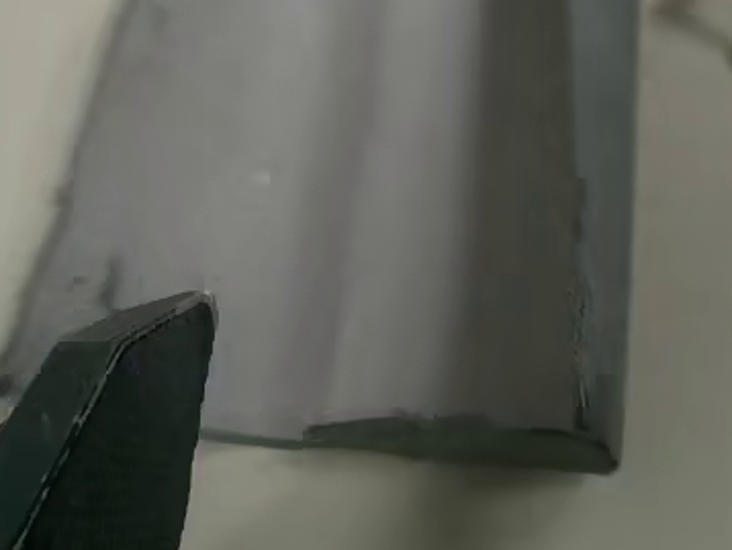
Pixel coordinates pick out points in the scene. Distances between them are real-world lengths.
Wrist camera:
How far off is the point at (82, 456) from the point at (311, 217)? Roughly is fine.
approximately 0.12 meters
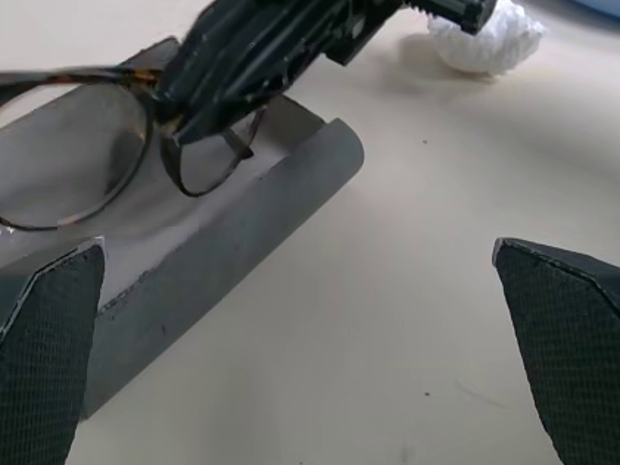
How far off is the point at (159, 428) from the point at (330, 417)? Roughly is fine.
approximately 0.05 meters
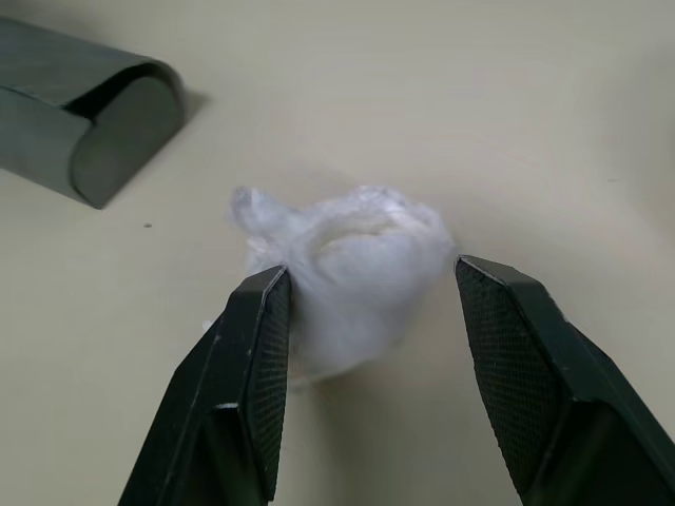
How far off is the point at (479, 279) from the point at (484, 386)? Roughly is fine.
approximately 0.02 meters
